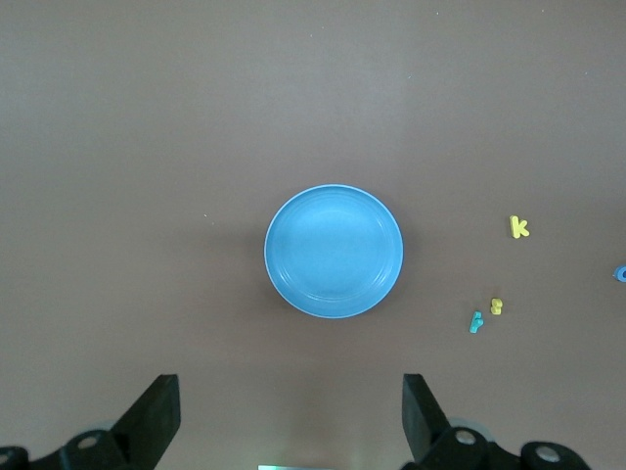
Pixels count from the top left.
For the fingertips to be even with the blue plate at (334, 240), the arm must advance 39.6 cm.
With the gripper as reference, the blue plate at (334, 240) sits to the right.
